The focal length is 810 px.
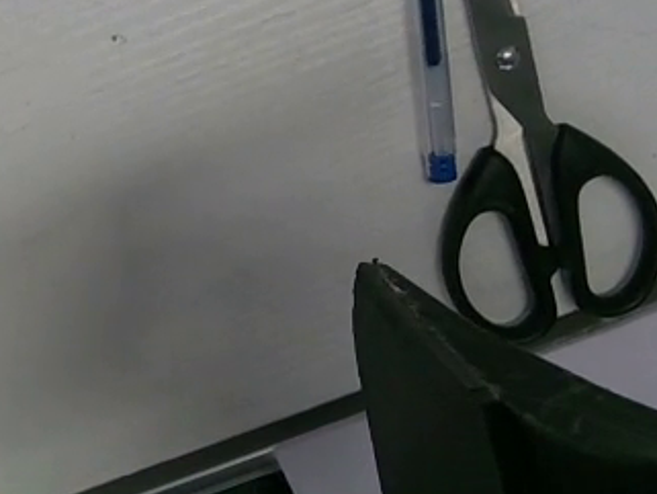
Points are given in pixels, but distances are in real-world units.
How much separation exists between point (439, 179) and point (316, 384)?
0.08 metres

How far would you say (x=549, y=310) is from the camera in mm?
258

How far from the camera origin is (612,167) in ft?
0.81

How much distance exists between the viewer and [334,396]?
0.883 ft

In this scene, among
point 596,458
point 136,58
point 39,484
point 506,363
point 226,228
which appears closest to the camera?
point 596,458

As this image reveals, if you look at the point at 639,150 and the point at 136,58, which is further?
the point at 639,150

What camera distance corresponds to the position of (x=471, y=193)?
243mm

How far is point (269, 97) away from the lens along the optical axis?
22.7 cm

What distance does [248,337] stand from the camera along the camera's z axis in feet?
0.84

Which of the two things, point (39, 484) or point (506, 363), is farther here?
point (39, 484)

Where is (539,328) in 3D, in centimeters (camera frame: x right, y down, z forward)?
(6.3, 2.4, 26.1)

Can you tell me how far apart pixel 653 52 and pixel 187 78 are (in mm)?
132

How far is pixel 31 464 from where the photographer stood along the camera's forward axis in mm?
262

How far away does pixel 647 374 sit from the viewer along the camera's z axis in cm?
28.0

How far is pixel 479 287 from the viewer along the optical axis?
0.26m

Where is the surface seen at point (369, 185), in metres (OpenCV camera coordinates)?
(0.011, -0.018, 0.243)

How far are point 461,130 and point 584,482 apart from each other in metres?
0.18

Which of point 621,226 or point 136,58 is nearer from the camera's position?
point 136,58

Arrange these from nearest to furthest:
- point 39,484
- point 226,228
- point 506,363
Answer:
point 506,363, point 226,228, point 39,484

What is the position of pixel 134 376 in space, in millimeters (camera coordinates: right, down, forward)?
(-62, 41, 255)

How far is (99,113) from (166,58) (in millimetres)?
25

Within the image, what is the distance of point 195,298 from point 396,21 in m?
0.10

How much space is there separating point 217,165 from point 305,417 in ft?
0.30
